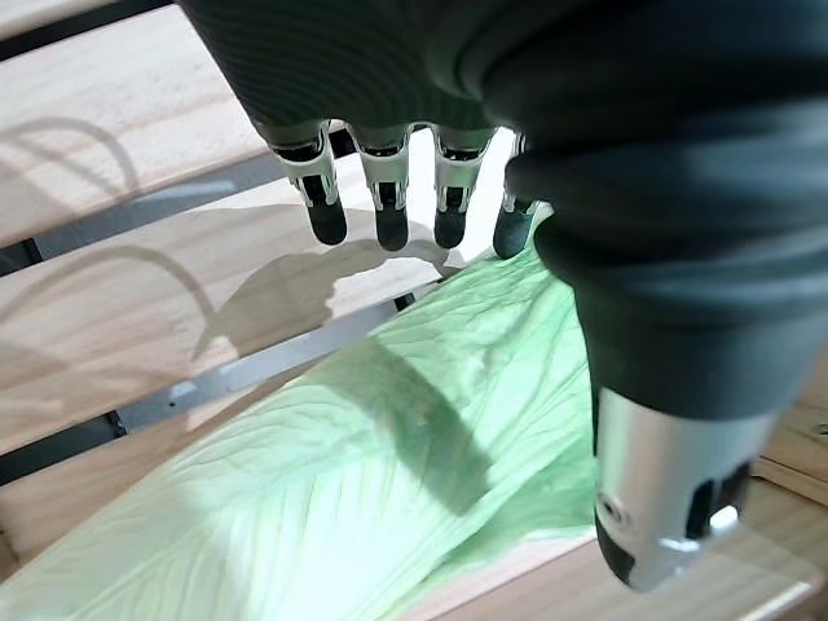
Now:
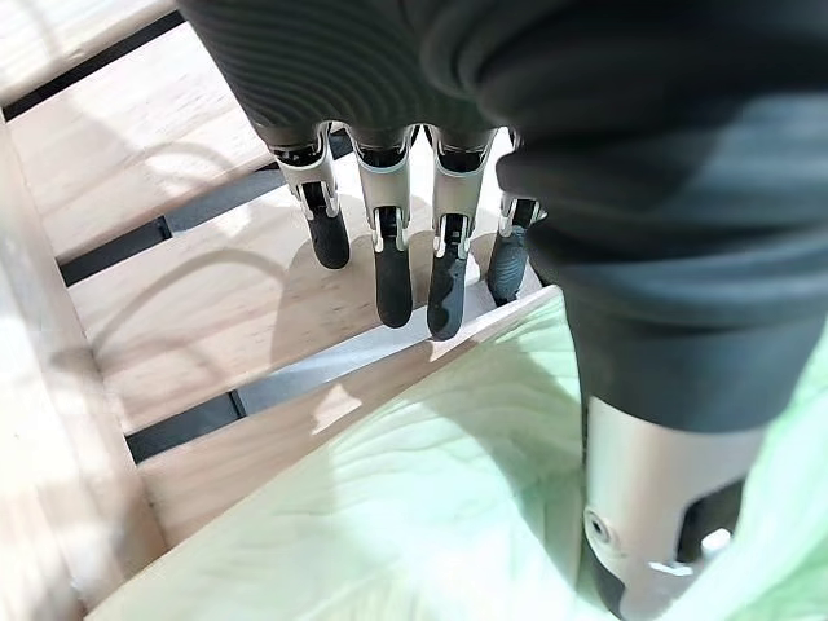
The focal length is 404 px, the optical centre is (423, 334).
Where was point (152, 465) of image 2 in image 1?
[25, 487]
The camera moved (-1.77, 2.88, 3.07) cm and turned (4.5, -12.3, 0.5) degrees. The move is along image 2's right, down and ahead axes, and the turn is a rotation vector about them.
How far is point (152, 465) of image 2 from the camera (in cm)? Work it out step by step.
Match in image 1: (25, 487)
Lens distortion: small
Corrected for the turn = (25, 487) rotated by (-4.5, 12.3, -0.5) degrees = (161, 499)
Disparity in y = 499 - 465 = 34 px
Pixels from centre = 499 - 334 = 165 px
Depth = (focal length × move down - pixels from centre × move ahead) / disparity = (404 × 2.88 - 165 × 3.07) / 34 = (1163.52 - 506.55) / 34 = 656.97 / 34 = 19.3 cm
